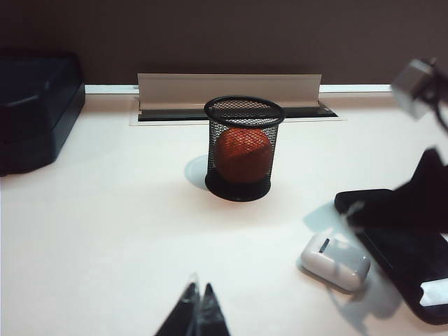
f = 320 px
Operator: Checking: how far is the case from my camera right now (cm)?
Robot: 27.2
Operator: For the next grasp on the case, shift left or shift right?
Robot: right
